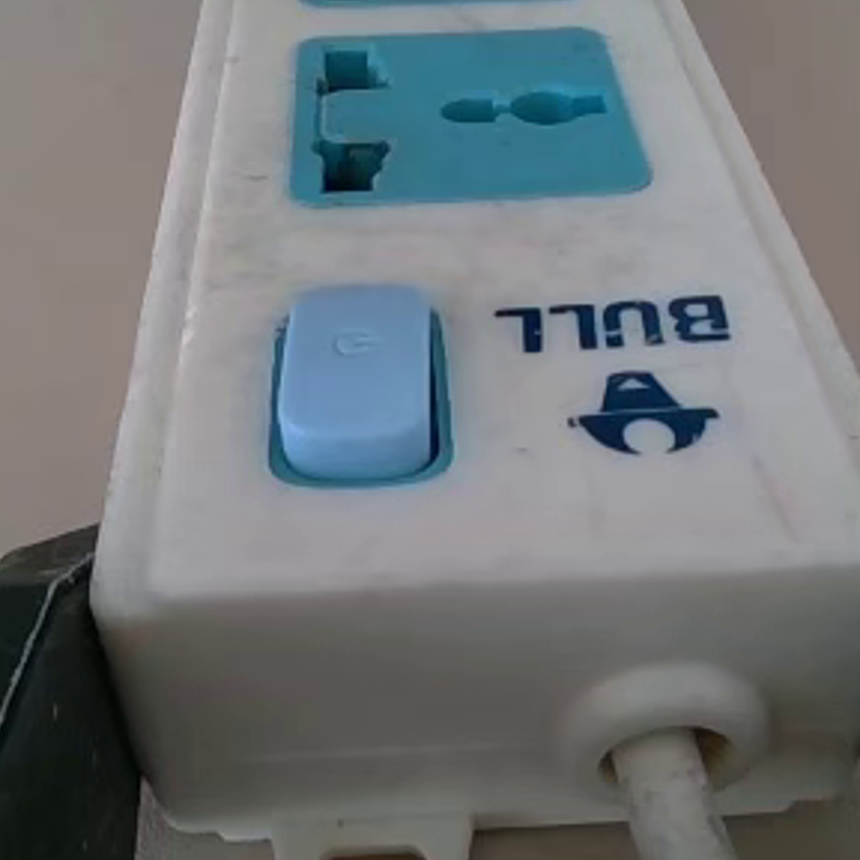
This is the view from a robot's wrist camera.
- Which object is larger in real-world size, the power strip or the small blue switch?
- The power strip.
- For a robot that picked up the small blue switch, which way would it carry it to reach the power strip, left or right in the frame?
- Right.
